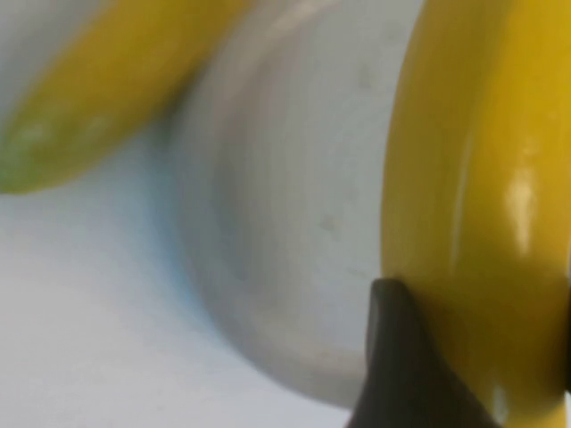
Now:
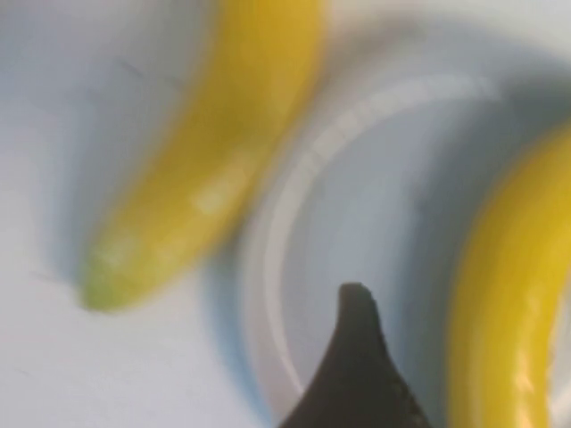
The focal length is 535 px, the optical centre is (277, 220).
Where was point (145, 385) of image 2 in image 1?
[107, 310]
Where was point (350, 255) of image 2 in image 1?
[314, 173]
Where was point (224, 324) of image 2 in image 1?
[189, 242]
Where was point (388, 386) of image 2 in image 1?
on the gripper
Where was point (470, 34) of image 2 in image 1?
out of view
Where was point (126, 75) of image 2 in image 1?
out of view
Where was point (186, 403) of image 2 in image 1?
[151, 329]
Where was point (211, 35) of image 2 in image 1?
out of view
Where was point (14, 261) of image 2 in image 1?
out of view
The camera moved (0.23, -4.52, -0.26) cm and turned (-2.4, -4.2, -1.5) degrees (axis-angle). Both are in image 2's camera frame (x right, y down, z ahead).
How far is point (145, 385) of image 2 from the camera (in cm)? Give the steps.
In image 1: (107, 310)
Lens distortion: small
Without the rotation = (107, 310) rotated by (2.4, 4.2, 1.5) degrees = (148, 282)
Disparity in y = 282 − 385 = -103 px
Pixels from centre = 282 − 220 = 62 px
Depth = (focal length × move down − pixels from centre × move ahead) / disparity = (535 × (-4.52) − 62 × (-0.26)) / (-103) = (-2418.2 − (-16.12)) / (-103) = -2402.08 / (-103) = 23.3 cm
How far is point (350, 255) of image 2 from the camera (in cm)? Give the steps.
In image 1: (314, 173)
Lens distortion: small
Without the rotation = (314, 173) rotated by (2.4, 4.2, 1.5) degrees = (355, 151)
Disparity in y = 151 − 255 = -104 px
Pixels from centre = 151 − 220 = -69 px
Depth = (focal length × move down − pixels from centre × move ahead) / disparity = (535 × (-4.52) − (-69) × (-0.26)) / (-104) = (-2418.2 − 17.94) / (-104) = -2436.14 / (-104) = 23.4 cm
